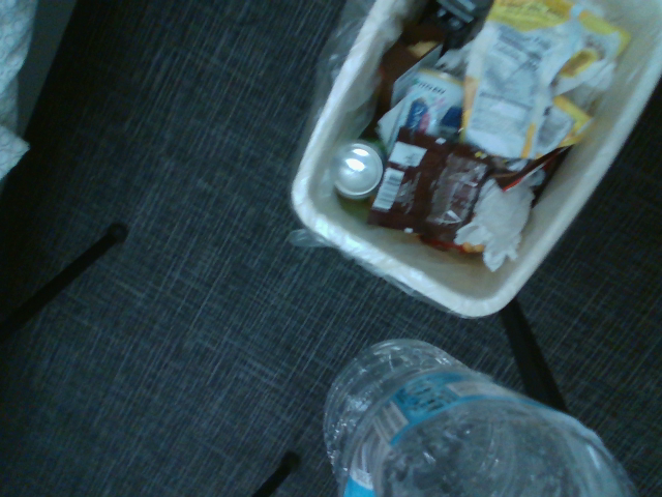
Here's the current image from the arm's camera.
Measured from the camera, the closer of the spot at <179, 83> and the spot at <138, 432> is the spot at <179, 83>.
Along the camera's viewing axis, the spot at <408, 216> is 24.8 in out.
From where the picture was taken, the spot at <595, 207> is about 40.5 in away.
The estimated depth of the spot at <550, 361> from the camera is 43.2 in.
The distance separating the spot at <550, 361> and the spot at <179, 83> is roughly 31.9 in.
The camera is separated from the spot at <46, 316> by 49.5 in.
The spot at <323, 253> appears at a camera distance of 44.3 in.
